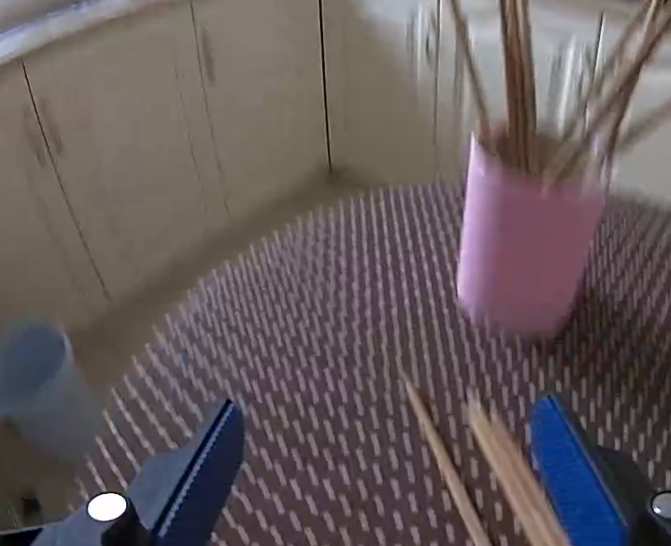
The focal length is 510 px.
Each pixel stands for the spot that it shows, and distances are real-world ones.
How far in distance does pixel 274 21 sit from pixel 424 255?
1.120m

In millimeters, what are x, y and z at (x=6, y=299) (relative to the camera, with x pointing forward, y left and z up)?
(1015, 786, -63)

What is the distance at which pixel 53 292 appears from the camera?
111.2 cm

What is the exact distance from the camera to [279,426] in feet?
0.969

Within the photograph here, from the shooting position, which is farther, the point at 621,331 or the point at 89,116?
the point at 89,116

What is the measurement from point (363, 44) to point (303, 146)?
377 millimetres

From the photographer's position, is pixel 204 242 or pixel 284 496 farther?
pixel 204 242

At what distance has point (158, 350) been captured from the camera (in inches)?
13.63

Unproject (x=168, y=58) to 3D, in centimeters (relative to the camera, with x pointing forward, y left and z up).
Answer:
(108.4, 40.8, 50.7)

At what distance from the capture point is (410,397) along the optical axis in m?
0.301

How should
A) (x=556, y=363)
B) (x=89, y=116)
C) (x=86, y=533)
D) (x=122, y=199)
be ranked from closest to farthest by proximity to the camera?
(x=86, y=533) → (x=556, y=363) → (x=89, y=116) → (x=122, y=199)

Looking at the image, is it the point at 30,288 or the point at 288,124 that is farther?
the point at 288,124

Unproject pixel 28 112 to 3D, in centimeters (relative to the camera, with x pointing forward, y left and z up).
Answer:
(89.0, 65.9, 33.3)

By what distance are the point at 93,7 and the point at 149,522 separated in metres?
1.239

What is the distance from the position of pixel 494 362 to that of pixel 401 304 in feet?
0.268

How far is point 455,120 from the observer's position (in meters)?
1.277

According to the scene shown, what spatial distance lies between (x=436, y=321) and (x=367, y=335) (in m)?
0.050

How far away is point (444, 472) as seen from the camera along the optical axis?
26.0 cm

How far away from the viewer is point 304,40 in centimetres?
136.8

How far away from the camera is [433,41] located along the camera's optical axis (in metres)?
1.191

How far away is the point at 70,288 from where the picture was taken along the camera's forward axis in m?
1.148

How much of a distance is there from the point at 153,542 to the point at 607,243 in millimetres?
413

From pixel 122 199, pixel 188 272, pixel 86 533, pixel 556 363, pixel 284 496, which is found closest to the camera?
pixel 86 533
